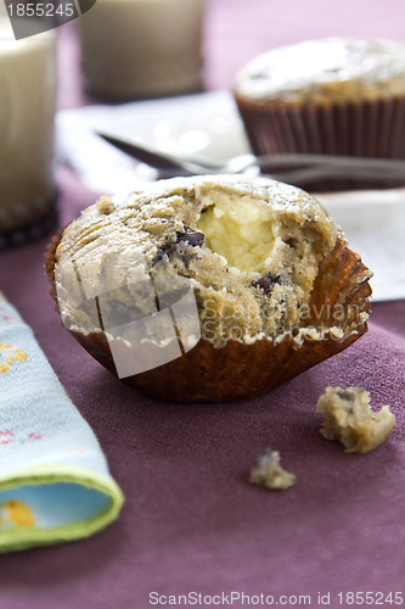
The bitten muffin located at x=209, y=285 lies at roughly 24.6 centimeters from the camera.
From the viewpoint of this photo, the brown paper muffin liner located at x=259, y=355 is 24.3 centimeters away.
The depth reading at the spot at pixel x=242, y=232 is 25.5 centimeters.
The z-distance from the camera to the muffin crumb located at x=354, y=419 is 23.6 centimeters.
